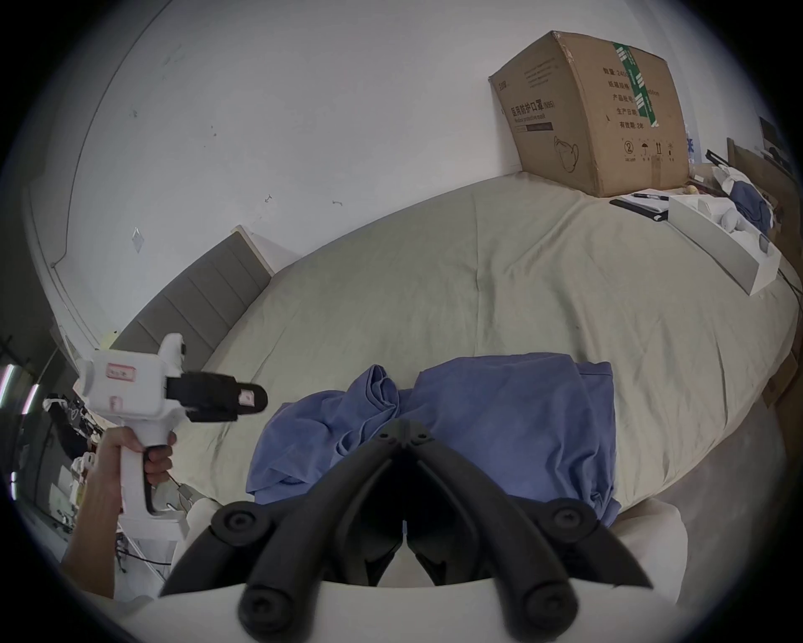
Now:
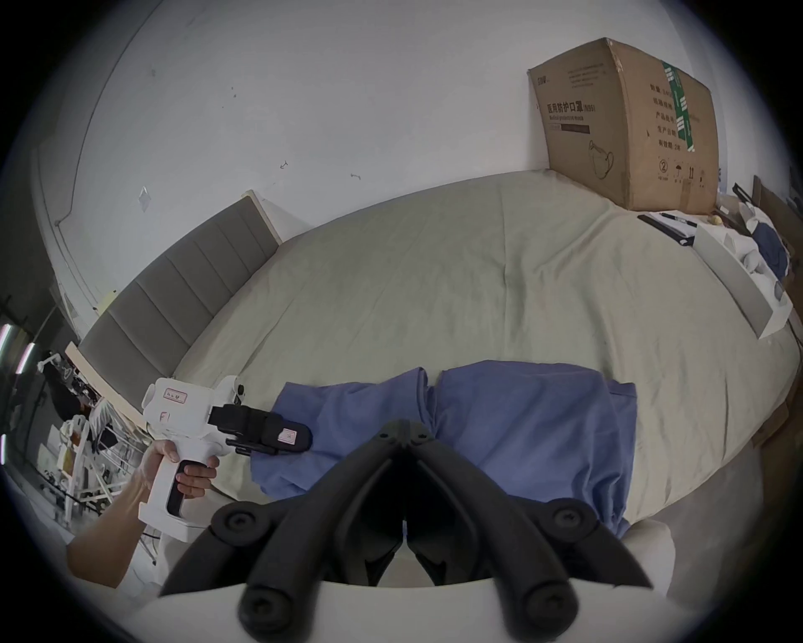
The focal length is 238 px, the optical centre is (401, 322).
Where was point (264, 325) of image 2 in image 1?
[260, 353]
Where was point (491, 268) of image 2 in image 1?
[464, 274]
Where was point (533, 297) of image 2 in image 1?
[504, 295]
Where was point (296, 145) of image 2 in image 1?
[277, 179]
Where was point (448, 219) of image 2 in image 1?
[425, 234]
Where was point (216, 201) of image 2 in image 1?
[207, 239]
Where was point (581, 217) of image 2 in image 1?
[551, 212]
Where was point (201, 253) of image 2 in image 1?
[197, 290]
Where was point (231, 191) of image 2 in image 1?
[220, 228]
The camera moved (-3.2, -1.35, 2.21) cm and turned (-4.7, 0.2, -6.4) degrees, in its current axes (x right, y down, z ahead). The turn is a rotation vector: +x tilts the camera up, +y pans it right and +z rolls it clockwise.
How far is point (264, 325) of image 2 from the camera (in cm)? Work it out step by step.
In image 1: (260, 353)
Lens distortion: too large to triangulate
Depth by eye ≈ 52.2 cm
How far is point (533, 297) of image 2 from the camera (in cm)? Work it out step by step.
In image 1: (504, 295)
Lens distortion: too large to triangulate
Depth by eye ≈ 30.6 cm
